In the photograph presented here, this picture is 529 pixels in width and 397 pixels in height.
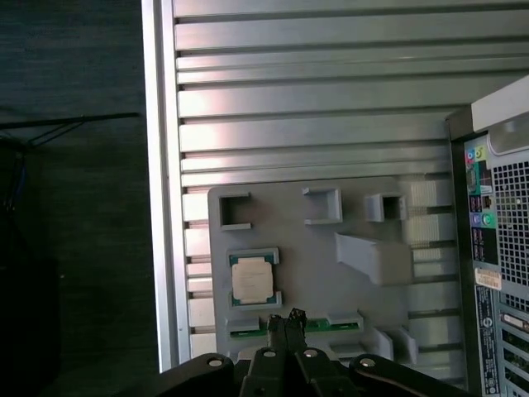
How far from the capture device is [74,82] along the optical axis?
122.8 cm

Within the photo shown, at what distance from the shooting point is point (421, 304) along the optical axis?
1.235 feet

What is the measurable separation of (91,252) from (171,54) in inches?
40.66

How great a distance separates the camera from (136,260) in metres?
1.191

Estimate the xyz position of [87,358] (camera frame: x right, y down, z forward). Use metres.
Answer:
(-0.641, 0.565, 1.177)

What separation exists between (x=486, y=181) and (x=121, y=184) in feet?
3.781

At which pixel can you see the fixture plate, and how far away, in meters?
(314, 241), 0.370 meters

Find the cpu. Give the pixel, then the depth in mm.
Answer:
(253, 276), 352 mm

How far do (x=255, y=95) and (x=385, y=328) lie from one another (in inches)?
11.97

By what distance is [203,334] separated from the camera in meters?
0.370

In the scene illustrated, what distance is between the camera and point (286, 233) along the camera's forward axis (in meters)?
0.369

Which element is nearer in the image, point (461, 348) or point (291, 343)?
point (291, 343)

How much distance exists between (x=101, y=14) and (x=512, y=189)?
144.5 centimetres

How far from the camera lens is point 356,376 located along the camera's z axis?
0.348 ft

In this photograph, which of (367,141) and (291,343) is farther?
(367,141)

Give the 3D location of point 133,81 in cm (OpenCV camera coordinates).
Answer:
(-49.0, -45.8, 122.6)

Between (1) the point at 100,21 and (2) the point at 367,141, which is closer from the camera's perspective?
(2) the point at 367,141

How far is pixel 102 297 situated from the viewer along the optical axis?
3.887 feet

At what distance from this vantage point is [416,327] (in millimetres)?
375
